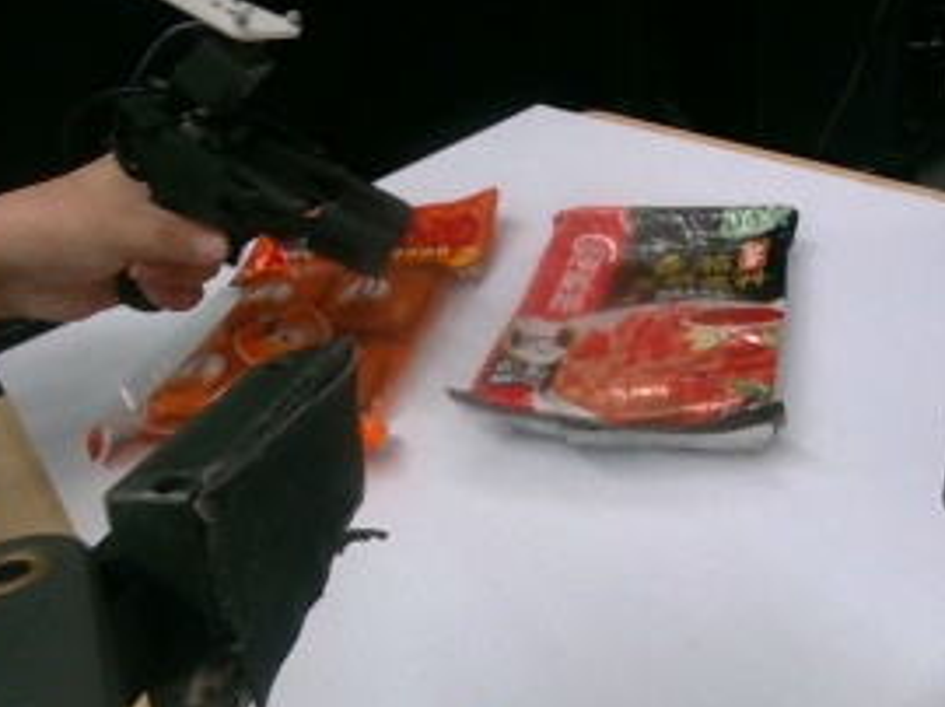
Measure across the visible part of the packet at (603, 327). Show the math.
True size ≈ 13.9 cm
Edge pixels: (505, 327), (782, 327)
Size in pixels = 782 - 505 = 277 px
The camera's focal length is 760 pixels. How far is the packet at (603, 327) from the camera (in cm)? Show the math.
Distance = focal length * true size / size in pixels = 760 * 13.9 / 277 = 38.1 cm
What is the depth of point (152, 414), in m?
0.408
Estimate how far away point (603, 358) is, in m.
0.368
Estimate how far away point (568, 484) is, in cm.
34.4
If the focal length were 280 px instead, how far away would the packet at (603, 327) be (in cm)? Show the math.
Distance = focal length * true size / size in pixels = 280 * 13.9 / 277 = 14.1 cm
